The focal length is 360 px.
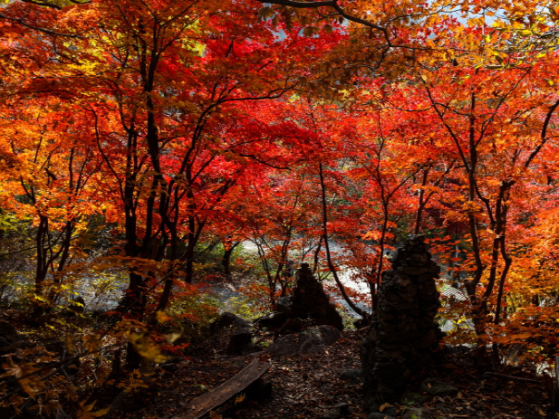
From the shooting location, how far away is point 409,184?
33.1ft

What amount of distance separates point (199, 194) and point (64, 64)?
3.54 meters

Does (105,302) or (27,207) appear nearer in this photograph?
(27,207)

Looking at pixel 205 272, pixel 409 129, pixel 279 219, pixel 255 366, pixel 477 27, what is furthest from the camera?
pixel 205 272

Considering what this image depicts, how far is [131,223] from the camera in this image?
576cm

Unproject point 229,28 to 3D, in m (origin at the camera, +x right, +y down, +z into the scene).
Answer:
(-0.68, -2.51, 4.98)

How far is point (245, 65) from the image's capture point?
4808 mm

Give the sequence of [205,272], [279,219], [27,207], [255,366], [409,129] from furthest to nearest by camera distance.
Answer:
1. [205,272]
2. [279,219]
3. [27,207]
4. [409,129]
5. [255,366]

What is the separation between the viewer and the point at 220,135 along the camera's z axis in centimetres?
664

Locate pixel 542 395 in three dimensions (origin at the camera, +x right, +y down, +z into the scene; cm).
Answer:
(314, 222, 406)

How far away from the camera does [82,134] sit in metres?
6.63

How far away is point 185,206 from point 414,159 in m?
4.93

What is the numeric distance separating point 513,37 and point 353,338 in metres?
6.42

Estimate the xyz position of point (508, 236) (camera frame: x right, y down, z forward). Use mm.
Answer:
(5677, 672, 8463)

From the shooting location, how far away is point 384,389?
478 cm

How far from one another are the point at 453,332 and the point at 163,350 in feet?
13.9

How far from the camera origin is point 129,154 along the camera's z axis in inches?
227

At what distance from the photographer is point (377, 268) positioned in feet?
28.6

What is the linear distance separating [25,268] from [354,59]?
14.1 metres

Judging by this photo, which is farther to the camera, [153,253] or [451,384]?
[153,253]

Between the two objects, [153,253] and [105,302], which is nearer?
[153,253]

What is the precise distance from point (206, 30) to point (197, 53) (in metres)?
0.54

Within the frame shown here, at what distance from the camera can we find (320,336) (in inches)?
304
